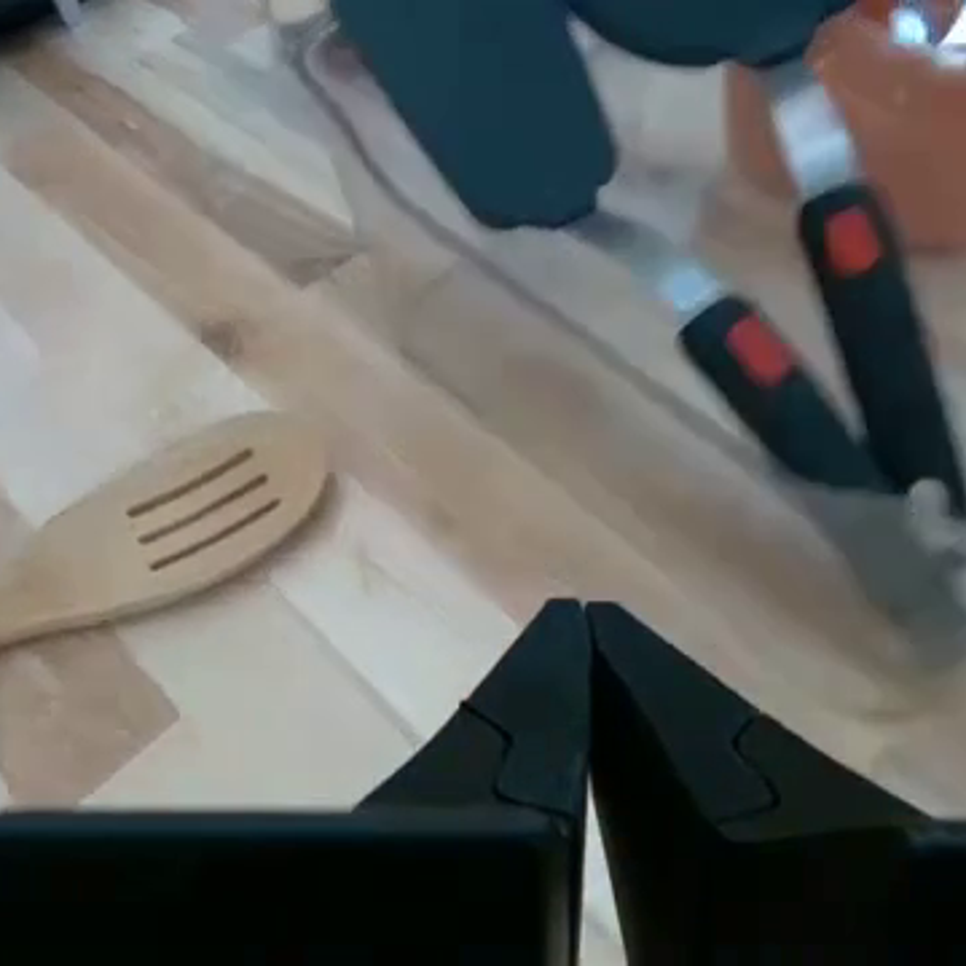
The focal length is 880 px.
Query: If you rotated this photo by 180 degrees, would the black handle at (851, 240) be the lower of the two, compared with the wooden slotted spatula at (194, 513)?
Result: yes
Query: Which side of the wooden slotted spatula at (194, 513) would you tap to send it away from the middle of the picture, left or right?
Result: right
Query: When handing tools across in bottom-to-top image order, which of the black handle at (851, 240) or the wooden slotted spatula at (194, 513) passes over last?
Result: the black handle
Query: Sweeping your eyes across this photo in one direction, from which side, left or right, should you start so that the black handle at (851, 240) is seen before the wooden slotted spatula at (194, 513)?
Result: right
